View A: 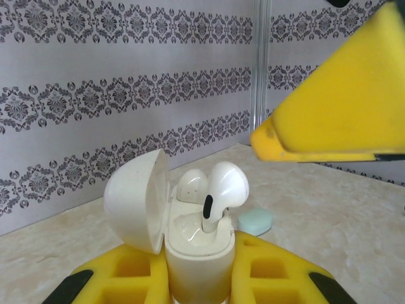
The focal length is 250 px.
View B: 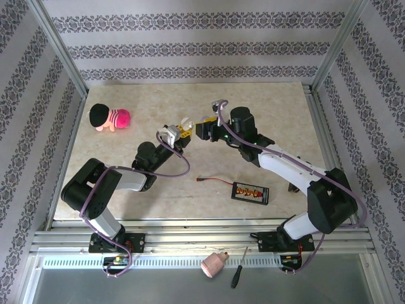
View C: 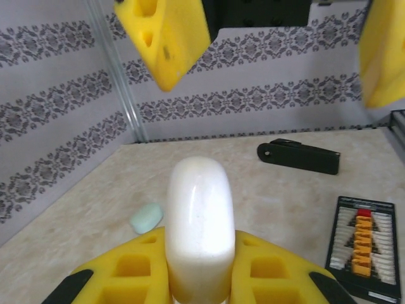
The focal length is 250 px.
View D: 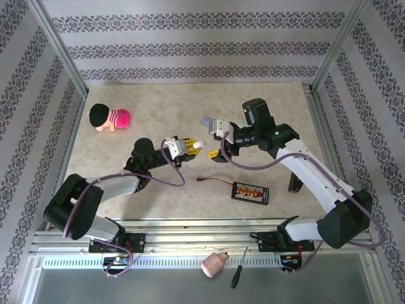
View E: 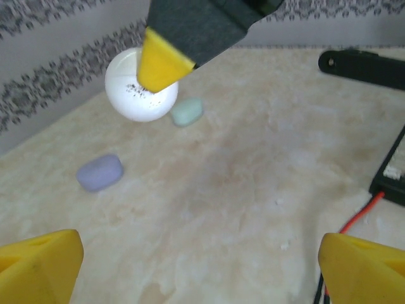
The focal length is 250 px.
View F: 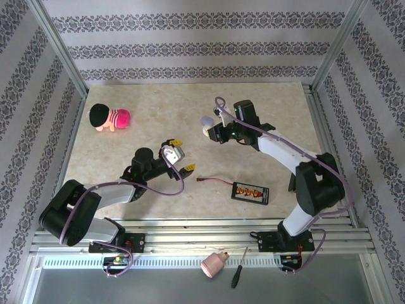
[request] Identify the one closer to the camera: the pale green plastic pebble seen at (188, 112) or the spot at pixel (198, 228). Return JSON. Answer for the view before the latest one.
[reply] {"result": "spot at pixel (198, 228)"}
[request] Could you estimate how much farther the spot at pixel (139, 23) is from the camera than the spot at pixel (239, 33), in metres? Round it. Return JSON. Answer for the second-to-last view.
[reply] {"result_m": 0.53}
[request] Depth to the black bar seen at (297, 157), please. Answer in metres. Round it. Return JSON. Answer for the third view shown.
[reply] {"result_m": 0.48}
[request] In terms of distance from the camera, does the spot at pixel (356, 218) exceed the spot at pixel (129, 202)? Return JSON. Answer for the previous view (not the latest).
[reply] {"result": false}
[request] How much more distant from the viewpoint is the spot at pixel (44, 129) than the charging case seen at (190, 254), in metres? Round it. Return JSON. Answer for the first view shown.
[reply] {"result_m": 0.36}
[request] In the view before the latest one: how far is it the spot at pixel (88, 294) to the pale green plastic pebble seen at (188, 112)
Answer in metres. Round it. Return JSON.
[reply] {"result_m": 0.28}
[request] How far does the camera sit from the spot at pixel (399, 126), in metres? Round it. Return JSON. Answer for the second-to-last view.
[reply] {"result_m": 0.31}
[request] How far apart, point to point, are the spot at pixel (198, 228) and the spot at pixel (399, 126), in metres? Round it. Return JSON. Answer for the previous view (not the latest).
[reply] {"result_m": 0.29}
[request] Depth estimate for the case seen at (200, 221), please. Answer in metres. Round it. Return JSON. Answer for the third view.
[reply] {"result_m": 0.07}
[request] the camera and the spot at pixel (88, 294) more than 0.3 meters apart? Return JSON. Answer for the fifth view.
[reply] {"result": false}
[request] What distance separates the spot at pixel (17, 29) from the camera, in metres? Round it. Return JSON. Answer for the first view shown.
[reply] {"result_m": 0.37}
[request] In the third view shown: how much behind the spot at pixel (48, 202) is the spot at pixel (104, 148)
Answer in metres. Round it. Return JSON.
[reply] {"result_m": 0.17}
